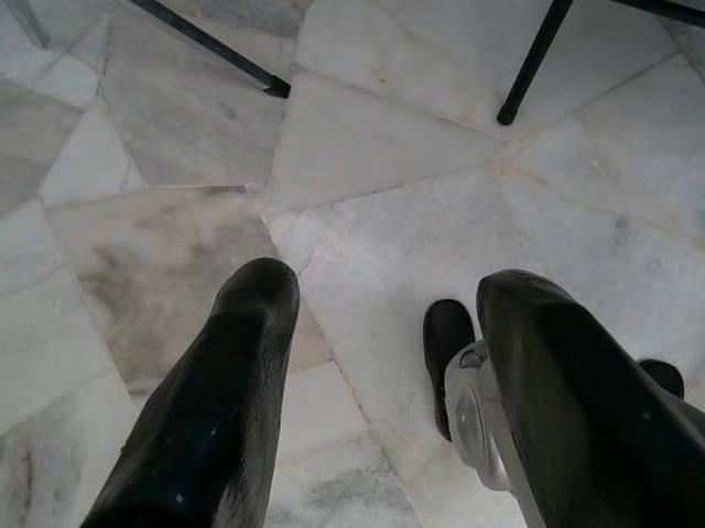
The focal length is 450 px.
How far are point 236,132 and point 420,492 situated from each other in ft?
1.935

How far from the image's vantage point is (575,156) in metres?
0.637

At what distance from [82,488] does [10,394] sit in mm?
189

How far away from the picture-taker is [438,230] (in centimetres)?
64.6

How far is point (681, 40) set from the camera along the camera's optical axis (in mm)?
641

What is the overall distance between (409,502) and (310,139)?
21.26 inches

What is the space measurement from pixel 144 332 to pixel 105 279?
107 mm

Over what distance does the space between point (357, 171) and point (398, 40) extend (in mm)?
211

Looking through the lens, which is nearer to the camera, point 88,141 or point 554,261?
point 554,261

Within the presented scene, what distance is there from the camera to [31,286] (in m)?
0.707

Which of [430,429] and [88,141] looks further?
[88,141]

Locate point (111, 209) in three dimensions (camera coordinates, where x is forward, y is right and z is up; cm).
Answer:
(70.0, -39.0, 8.7)

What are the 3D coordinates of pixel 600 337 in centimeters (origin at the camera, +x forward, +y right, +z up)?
(6.8, 3.7, -1.1)

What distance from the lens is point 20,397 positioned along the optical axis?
2.286 feet

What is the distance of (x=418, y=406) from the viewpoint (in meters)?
0.625

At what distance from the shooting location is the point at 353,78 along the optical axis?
0.677m

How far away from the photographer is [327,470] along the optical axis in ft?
2.070

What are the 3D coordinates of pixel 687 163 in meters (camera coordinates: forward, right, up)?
(0.623, 0.458, 0.142)

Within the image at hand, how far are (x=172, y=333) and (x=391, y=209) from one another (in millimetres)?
377

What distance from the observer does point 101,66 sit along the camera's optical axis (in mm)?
725
